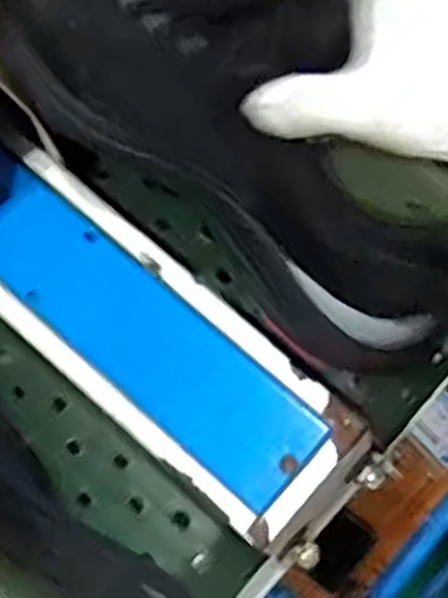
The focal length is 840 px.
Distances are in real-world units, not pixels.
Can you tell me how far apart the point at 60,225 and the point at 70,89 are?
0.360 feet

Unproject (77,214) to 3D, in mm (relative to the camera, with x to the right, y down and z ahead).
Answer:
(-98, -56, 584)

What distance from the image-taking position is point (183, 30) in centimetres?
44.6

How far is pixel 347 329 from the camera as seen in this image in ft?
1.572

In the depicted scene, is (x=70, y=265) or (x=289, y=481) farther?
(x=70, y=265)

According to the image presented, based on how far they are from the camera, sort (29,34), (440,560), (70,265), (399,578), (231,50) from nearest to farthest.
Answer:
(231,50)
(29,34)
(70,265)
(399,578)
(440,560)

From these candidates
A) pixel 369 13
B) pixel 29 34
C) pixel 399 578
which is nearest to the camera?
pixel 369 13

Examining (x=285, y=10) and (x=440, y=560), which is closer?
(x=285, y=10)

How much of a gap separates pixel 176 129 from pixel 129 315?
0.448ft

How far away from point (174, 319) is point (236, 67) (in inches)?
6.96

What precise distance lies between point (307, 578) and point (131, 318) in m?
0.403

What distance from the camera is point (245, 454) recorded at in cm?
50.9

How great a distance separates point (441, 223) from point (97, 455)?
0.928 ft

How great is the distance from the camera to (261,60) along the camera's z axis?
428 mm

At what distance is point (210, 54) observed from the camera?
1.441 feet

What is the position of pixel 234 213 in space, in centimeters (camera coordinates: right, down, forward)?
(0.6, -4.9, 49.3)

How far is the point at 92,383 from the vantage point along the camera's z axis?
1.778 feet

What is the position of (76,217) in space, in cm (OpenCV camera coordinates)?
(-9.9, -5.4, 58.3)

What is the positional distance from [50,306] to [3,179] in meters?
0.105

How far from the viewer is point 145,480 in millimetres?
557

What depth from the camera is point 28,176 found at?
23.63 inches

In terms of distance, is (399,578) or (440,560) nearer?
(399,578)

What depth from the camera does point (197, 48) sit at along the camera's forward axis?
0.441 m
